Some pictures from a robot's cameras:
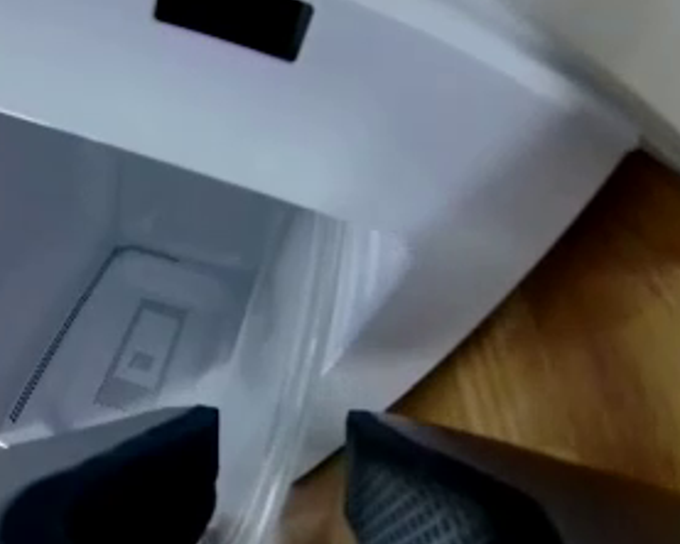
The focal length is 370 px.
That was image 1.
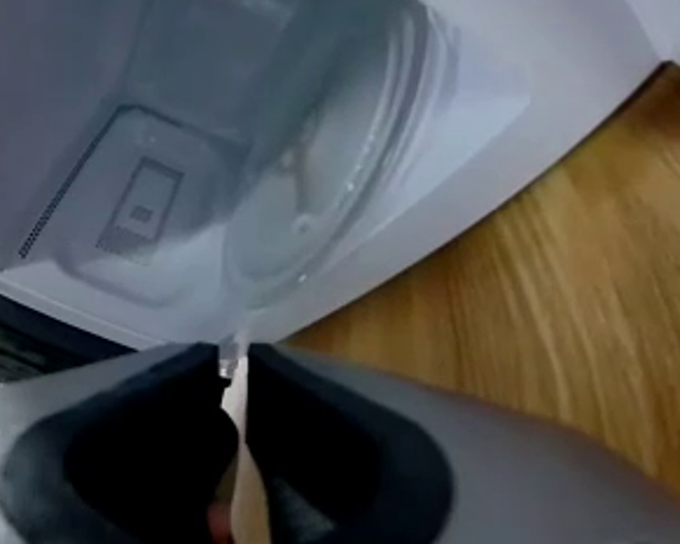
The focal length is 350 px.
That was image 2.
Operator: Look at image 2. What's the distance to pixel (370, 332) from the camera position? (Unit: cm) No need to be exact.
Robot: 23
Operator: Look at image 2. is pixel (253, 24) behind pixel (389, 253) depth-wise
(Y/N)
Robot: Y.
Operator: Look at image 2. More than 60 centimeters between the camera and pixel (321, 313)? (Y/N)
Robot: N.
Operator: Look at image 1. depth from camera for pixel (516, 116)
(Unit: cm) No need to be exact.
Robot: 7
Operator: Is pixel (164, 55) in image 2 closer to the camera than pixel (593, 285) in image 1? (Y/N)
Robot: N.
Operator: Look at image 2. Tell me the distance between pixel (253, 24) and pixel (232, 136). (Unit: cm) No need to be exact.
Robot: 17
